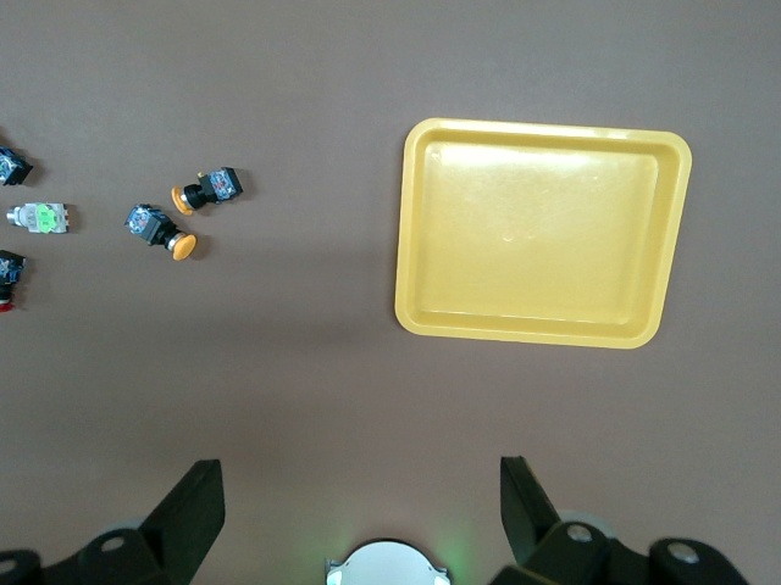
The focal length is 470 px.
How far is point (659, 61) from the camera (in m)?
0.541
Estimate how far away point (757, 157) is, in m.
0.560
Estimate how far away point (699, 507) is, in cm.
67.4
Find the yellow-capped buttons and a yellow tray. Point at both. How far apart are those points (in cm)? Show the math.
Yellow-capped buttons: at (159, 228), depth ≈ 58.7 cm
Yellow tray: at (543, 232), depth ≈ 59.4 cm
Offset in the image plane ≈ 48.2 cm
Depth offset = 59.4 - 58.7 = 0.7 cm
Distance = √(offset in the image plane² + depth offset²) = √(48.2² + 0.7²) = 48.2 cm
